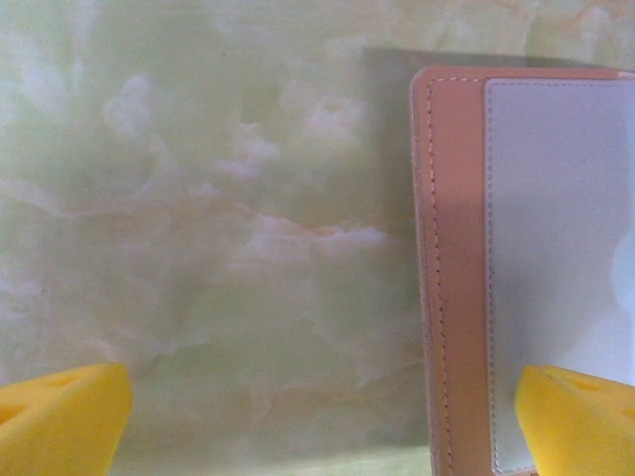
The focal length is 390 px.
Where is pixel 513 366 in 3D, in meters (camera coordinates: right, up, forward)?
(0.049, -0.032, 0.097)

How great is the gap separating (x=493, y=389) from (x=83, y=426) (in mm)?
94

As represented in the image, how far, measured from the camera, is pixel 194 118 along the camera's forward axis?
9.6 centimetres

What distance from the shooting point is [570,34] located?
0.108 meters

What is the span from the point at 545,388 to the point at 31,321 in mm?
118

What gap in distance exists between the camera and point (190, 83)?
0.313 feet

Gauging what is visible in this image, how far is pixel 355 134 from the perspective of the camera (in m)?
0.102

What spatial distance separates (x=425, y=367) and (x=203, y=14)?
10.4 cm

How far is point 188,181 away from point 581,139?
9.7 cm

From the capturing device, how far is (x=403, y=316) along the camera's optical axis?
106 millimetres

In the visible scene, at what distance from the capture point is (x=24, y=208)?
92 mm

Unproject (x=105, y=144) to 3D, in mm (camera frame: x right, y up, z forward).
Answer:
(-51, 23, 94)

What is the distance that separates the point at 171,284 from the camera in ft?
0.320

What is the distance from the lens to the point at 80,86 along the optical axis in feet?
0.302

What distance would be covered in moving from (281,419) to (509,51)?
0.386 feet

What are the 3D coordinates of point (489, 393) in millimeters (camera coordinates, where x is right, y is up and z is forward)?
(44, -40, 99)

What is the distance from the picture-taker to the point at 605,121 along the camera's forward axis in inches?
3.72

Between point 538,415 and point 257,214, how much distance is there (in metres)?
0.079
